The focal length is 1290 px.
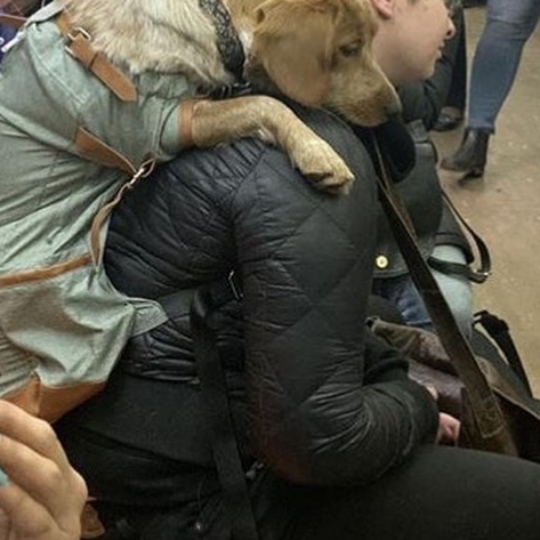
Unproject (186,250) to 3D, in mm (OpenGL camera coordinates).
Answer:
(-103, 24, -1594)

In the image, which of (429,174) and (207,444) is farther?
(429,174)

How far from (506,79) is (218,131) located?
3.28 meters

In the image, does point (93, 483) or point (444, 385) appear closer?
point (93, 483)

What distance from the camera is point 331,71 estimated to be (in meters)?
1.74

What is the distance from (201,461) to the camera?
5.34 feet

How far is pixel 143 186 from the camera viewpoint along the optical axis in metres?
1.63

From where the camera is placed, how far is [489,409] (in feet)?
6.24

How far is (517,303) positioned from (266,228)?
229 centimetres

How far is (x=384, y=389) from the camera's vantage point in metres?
1.69

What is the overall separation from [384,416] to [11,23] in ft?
4.07

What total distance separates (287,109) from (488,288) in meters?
2.26

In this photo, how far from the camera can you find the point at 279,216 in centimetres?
152

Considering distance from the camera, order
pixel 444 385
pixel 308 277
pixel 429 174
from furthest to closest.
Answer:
pixel 429 174, pixel 444 385, pixel 308 277

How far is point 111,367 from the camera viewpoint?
1604mm

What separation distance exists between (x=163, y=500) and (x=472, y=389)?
0.52 metres

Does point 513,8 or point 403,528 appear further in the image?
point 513,8

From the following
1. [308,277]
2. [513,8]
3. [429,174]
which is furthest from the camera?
[513,8]

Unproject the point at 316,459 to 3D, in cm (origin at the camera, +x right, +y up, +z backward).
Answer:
(6, -23, -156)

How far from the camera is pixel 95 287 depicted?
63.4 inches

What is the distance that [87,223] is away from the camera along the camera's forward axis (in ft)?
5.36

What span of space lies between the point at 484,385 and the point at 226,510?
1.57ft

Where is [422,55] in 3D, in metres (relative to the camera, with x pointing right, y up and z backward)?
(0.24, 0.34, -2.08)
